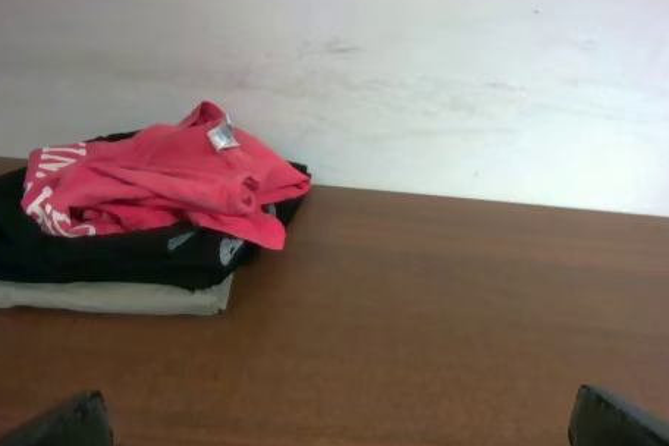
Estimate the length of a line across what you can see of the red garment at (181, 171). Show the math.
Physical size ≈ 27.4 cm
Endpoints: (29, 162), (309, 179)
Size in the image = √((309 − 29)² + (179 − 162)²) = 281 px
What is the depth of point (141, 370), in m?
0.33
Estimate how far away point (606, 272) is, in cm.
49.7
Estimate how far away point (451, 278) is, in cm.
46.7
